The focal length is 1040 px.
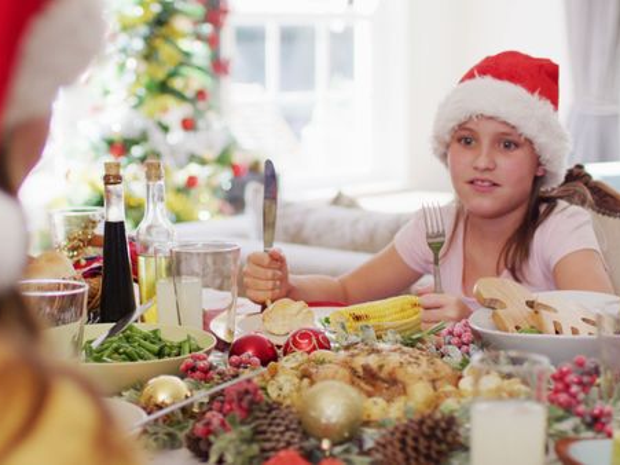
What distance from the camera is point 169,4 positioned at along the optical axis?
508 cm

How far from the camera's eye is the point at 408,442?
1017mm

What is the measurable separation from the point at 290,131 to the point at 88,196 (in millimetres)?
1785

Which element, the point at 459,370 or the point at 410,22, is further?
the point at 410,22

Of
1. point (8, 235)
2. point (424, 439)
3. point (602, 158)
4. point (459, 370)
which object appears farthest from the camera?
point (602, 158)

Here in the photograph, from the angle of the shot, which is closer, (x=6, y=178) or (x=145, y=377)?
(x=6, y=178)

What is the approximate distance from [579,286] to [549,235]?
172 mm

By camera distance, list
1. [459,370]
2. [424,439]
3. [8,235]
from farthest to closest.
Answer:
[459,370], [424,439], [8,235]

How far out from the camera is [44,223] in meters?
4.99

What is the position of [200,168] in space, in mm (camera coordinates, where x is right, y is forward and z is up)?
(-571, 5371, 332)

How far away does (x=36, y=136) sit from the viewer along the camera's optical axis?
730 millimetres

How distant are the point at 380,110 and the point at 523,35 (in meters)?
1.04

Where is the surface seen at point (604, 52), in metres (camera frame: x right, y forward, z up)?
(1.81, 6.50, 1.11)

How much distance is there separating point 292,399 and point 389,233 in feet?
6.84

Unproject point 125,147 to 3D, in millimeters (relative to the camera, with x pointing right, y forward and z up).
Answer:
(-901, 5051, 414)

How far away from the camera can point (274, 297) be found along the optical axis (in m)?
2.01

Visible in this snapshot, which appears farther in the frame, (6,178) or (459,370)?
(459,370)

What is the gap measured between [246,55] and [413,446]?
17.5 feet

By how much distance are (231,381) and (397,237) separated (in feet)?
4.35

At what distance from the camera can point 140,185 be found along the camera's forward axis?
4.95 m

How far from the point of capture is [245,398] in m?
1.07

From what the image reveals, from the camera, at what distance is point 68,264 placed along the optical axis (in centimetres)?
171

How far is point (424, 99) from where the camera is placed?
6.90 metres
